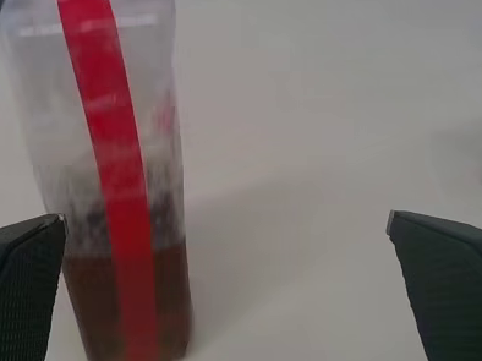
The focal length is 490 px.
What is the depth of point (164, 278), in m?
0.16
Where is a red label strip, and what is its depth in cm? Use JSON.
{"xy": [87, 18], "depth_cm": 11.8}
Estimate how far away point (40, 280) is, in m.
0.09
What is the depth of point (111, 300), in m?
0.16
